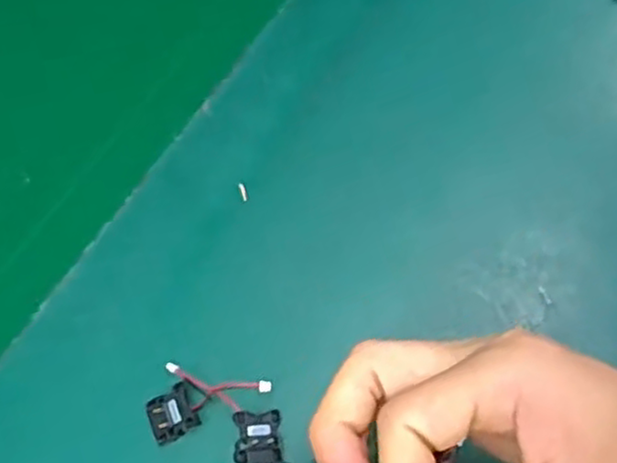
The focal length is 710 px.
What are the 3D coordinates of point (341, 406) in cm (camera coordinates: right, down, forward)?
(1.1, 5.6, 23.4)

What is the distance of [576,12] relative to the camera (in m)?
0.39

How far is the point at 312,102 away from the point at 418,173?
72 mm

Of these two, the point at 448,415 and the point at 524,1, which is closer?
the point at 448,415

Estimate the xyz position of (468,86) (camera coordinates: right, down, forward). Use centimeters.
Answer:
(9.1, -8.3, 39.1)

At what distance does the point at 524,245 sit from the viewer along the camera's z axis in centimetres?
34.4

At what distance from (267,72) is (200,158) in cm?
6.2

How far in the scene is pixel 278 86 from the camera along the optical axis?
0.40 metres

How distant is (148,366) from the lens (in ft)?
1.17

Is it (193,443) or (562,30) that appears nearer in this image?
(193,443)

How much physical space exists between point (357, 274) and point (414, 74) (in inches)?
4.81

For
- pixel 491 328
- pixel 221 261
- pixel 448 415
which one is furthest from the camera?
pixel 221 261

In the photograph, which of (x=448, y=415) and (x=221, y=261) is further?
(x=221, y=261)

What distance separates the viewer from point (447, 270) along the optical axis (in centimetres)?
34.6

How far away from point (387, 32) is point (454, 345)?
0.23 meters

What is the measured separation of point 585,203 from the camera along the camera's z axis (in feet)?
1.17

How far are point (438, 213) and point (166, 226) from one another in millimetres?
141

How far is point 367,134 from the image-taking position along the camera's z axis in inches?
14.99

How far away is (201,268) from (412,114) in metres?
0.14

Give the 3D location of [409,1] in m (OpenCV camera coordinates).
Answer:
(0.060, -0.137, 0.411)

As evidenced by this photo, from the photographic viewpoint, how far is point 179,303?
0.36 meters

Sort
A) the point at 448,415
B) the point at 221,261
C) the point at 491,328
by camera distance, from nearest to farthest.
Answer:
the point at 448,415, the point at 491,328, the point at 221,261

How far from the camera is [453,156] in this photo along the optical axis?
371mm
